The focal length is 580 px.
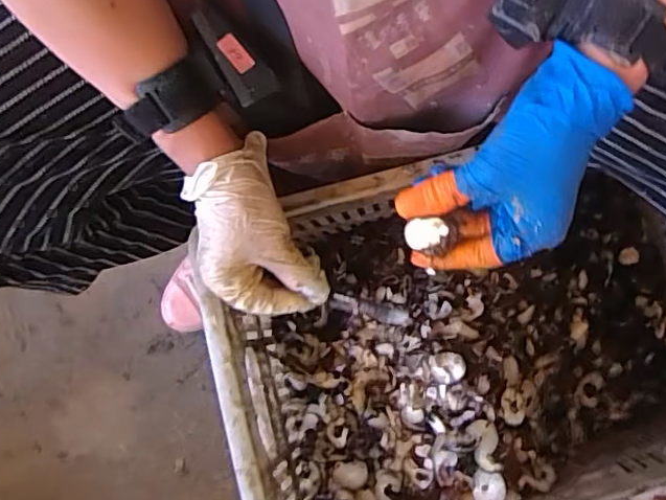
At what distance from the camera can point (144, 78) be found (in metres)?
0.377

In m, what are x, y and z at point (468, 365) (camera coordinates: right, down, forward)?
(0.112, 0.092, 0.462)

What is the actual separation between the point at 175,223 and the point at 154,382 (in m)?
0.307

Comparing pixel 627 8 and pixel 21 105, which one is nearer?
pixel 627 8

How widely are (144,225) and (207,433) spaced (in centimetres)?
34.1

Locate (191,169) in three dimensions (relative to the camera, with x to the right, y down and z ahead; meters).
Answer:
(-0.090, -0.054, 0.406)

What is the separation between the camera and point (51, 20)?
344 millimetres

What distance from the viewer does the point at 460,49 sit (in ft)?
1.220

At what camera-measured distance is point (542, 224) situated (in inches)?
12.32

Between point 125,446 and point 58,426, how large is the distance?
0.308 feet

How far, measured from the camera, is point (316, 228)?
564 millimetres

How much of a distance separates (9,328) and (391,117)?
2.062 ft

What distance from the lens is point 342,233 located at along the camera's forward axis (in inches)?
23.96

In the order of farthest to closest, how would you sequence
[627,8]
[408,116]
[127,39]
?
1. [408,116]
2. [127,39]
3. [627,8]

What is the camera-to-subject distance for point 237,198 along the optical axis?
16.08 inches

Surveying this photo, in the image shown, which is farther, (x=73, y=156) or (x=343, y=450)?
(x=343, y=450)

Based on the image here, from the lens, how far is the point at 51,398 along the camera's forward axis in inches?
31.94

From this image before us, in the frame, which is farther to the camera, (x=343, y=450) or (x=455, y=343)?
(x=343, y=450)

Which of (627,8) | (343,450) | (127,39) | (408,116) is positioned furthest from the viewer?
(343,450)

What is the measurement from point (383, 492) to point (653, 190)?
1.183 ft

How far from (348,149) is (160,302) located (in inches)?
15.29

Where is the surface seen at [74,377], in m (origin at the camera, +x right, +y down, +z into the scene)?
(-0.317, 0.158, 0.808)

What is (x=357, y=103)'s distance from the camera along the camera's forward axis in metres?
0.419
